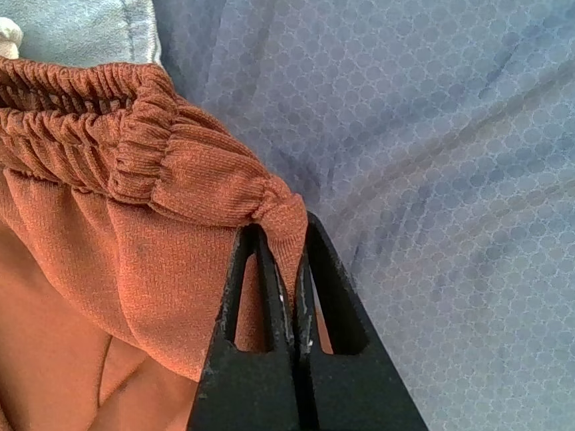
Depth to point [0, 375], please. Answer: Looks like 261 mm.
What's the z-distance of point [444, 293] from the camera? Answer: The depth is 242 mm.
If I'm looking through this camera, how far away is point [94, 330]? Answer: 241 mm.
Could you check if point [157, 40] is closer to the camera than 160 mm? Return a boolean. Answer: False
